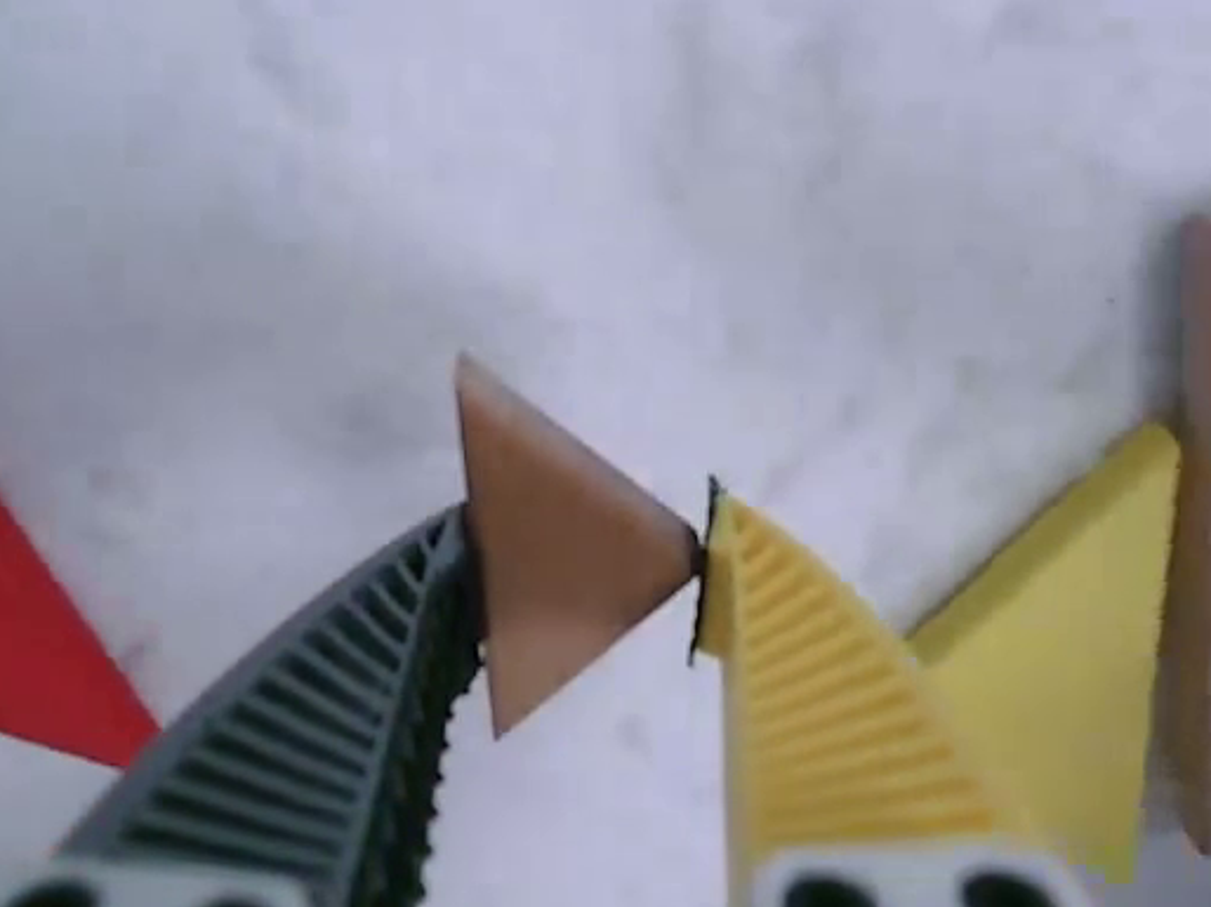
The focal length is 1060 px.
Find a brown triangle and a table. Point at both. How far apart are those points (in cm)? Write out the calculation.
Brown triangle: at (543, 545), depth ≈ 11.3 cm
Table: at (601, 71), depth ≈ 12.8 cm
Difference in the image plane ≈ 5.5 cm
Depth difference = 12.8 - 11.3 = 1.5 cm
Total distance = sqrt(difference in the image plane^2 + depth difference^2) = sqrt(5.5^2 + 1.5^2) = 5.7 cm
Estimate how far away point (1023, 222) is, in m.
0.14
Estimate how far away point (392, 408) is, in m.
0.15
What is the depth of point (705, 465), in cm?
15.5
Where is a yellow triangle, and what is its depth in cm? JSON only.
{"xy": [1059, 616], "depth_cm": 16.0}
